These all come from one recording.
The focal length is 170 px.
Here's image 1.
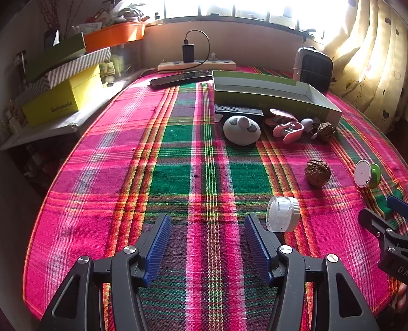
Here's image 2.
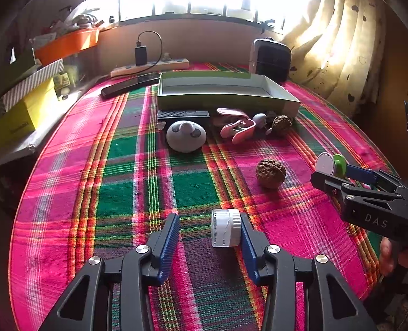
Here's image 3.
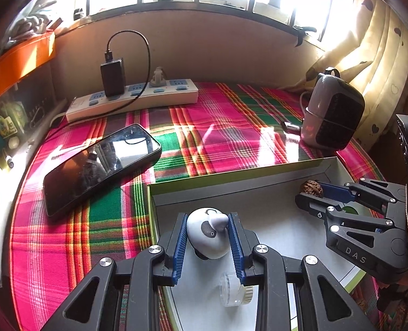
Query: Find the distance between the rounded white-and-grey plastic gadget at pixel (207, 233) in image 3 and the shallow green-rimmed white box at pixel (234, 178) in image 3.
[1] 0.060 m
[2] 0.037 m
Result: [1] 0.060 m
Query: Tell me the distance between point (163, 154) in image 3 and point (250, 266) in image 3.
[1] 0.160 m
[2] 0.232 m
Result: [1] 0.160 m
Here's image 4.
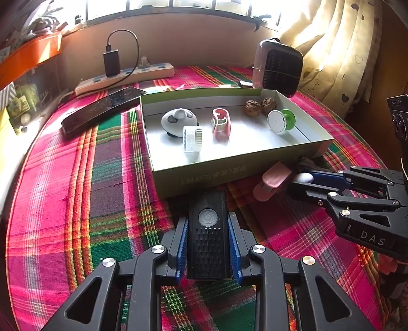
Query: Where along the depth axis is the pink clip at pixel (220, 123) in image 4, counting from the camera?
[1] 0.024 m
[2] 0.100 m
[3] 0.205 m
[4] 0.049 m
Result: [3] 0.205 m
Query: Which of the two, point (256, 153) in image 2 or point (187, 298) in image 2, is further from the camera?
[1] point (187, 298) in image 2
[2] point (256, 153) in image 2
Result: [2] point (256, 153) in image 2
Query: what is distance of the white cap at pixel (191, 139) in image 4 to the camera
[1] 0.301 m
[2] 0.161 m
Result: [2] 0.161 m
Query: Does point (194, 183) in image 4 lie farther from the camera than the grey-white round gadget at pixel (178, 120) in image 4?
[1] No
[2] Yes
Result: [1] No
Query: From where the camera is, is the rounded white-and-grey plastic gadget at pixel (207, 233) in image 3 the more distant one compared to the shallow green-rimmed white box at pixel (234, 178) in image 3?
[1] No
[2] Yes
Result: [1] No
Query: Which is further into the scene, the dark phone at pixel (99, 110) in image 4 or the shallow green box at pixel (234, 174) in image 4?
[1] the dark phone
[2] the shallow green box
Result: [1] the dark phone
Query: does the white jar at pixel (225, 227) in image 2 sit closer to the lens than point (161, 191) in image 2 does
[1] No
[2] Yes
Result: [2] Yes
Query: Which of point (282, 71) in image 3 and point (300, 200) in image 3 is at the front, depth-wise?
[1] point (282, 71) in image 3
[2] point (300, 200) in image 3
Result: [2] point (300, 200) in image 3
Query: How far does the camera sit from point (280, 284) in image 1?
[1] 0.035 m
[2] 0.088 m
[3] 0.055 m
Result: [3] 0.055 m
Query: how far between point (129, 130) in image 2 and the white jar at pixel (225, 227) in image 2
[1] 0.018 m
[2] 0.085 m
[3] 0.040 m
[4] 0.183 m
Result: [4] 0.183 m
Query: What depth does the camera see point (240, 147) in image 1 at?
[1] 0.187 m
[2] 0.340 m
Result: [1] 0.187 m
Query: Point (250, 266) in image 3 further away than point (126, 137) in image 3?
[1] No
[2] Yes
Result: [1] No
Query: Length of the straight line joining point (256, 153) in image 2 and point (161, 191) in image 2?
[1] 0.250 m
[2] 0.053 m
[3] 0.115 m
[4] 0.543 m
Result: [3] 0.115 m
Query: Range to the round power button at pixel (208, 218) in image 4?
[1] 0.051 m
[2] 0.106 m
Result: [2] 0.106 m
